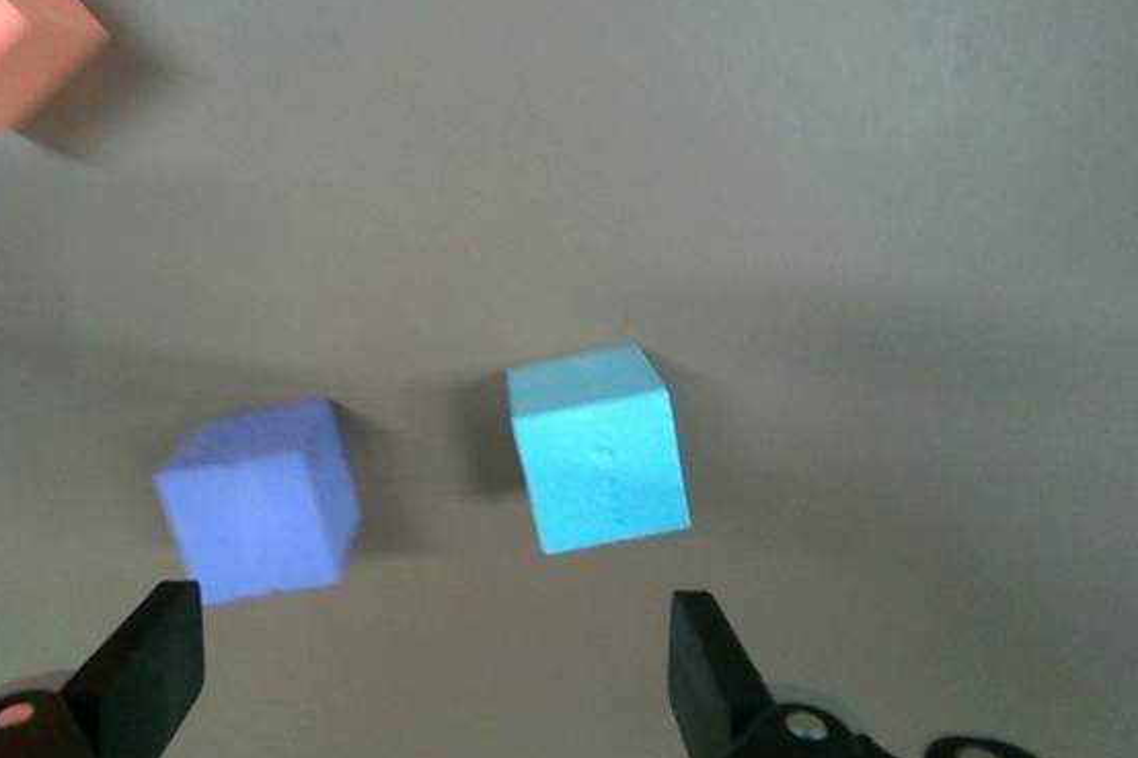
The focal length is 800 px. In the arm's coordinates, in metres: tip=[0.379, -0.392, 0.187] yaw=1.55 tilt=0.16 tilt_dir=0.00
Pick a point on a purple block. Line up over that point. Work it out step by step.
Purple block: pixel (261, 496)
Spot straight below the gripper: (461, 360)
Error right in the image ≈ -0.077 m
Error up in the image ≈ -0.038 m
Image right, in the arm's axes = (cos(yaw), sin(yaw)) = (cos(1.55), sin(1.55)) = (0.021, 1.000)
Image up, in the arm's axes = (-sin(yaw), cos(yaw)) = (-1.000, 0.021)
Move = error right · image right + error up · image up = -0.077 · (0.021, 1.000) + (-0.038) · (-1.000, 0.021) = (0.036, -0.078) m
Goal = tip + move = (0.379, -0.392) + (0.036, -0.078) = (0.415, -0.470) m
Length of the move = √(0.036² + (-0.078)²) = 0.086 m
Already lined up (within 0.02 m)? 0.086 ≥ 0.02, so no
